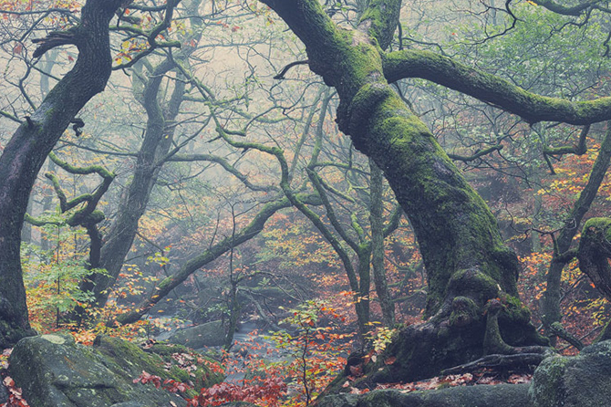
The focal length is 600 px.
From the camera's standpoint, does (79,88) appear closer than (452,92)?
Yes

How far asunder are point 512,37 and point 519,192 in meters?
4.98

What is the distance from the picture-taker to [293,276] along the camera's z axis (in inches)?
758

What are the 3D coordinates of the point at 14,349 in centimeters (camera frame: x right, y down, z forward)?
(-344, 173, 835)

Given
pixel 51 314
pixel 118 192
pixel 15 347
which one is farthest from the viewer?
pixel 118 192

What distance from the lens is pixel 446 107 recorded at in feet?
58.6

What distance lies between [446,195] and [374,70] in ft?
7.45

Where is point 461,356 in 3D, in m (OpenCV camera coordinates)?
(1.48, 1.42, 5.62)

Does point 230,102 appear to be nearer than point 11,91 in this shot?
Yes

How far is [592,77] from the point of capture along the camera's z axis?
12502 mm

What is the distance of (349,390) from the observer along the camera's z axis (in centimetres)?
625

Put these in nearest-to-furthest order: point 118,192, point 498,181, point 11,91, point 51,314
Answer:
1. point 51,314
2. point 498,181
3. point 118,192
4. point 11,91

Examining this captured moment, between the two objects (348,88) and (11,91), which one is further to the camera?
(11,91)

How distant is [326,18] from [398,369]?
4811 mm

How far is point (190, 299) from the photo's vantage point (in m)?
19.4

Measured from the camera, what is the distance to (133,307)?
14.3m

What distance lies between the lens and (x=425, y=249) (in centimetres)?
655

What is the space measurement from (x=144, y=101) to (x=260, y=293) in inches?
248

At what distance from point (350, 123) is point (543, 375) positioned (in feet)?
14.6

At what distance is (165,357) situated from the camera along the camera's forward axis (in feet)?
34.0

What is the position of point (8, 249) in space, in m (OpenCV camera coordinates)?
(-3.85, 0.56, 9.05)

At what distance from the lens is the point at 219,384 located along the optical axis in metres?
10.6

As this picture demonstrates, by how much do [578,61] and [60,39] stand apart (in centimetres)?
952
